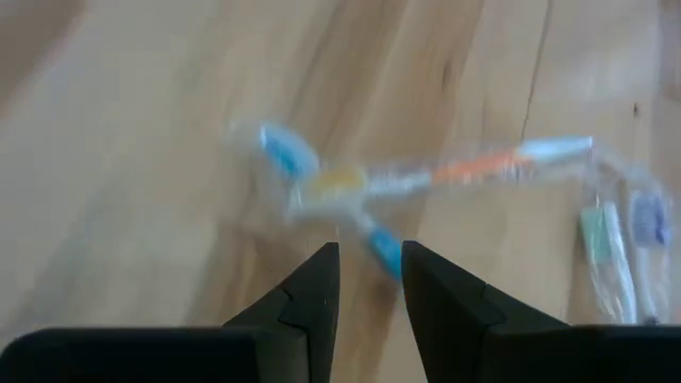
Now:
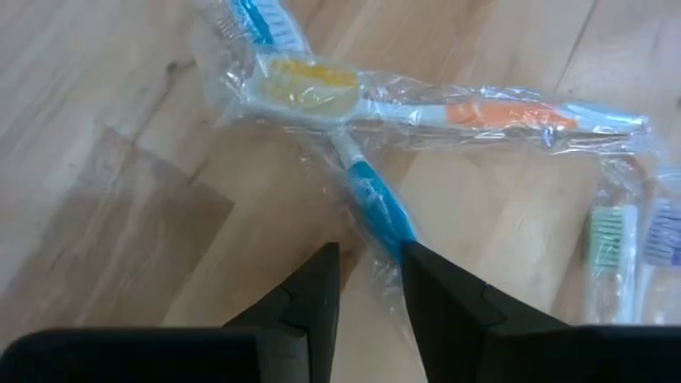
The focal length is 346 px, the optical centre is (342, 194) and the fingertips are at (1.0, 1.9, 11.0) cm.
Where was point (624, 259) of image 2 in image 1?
[614, 246]
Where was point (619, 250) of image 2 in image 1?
[608, 240]
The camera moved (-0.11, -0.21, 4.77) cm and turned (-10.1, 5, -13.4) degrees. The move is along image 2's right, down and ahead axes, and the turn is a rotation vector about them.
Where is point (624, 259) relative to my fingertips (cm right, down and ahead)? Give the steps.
Match in image 1: (614, 246)
Lens distortion: small
Corrected for the turn = (614, 246) rotated by (10.1, -5, 13.4) degrees = (552, 237)
Parallax in x = 552 − 624 = -72 px
Pixels from centre = 552 − 342 = 210 px
Depth = (focal length × move right − pixels from centre × move ahead) ÷ parallax = (346 × (-0.11) − 210 × 4.77) ÷ (-72) = (-38.06 − 1001.7) ÷ (-72) = -1039.76 ÷ (-72) = 14.4 cm
Right of the camera ≈ 11.9 cm
Down from the camera ≈ 2.7 cm
Offset = (right, down, depth) − fingertips = (11.9, 2.7, 14.4) − (1.0, 1.9, 11.0) = (10.9, 0.8, 3.4) cm
If I closed now, would that point be between the fingertips? no
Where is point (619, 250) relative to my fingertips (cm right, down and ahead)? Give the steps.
Match in image 1: (608, 240)
Lens distortion: small
Corrected for the turn = (608, 240) rotated by (10.1, -5, 13.4) degrees = (549, 231)
Parallax in x = 549 − 619 = -70 px
Pixels from centre = 549 − 342 = 207 px
Depth = (focal length × move right − pixels from centre × move ahead) ÷ parallax = (346 × (-0.11) − 207 × 4.77) ÷ (-70) = (-38.06 − 987.39) ÷ (-70) = -1025.45 ÷ (-70) = 14.6 cm
Right of the camera ≈ 11.9 cm
Down from the camera ≈ 2.4 cm
Offset = (right, down, depth) − fingertips = (11.9, 2.4, 14.6) − (1.0, 1.9, 11.0) = (10.9, 0.5, 3.6) cm
If I closed now, would that point be between the fingertips? no
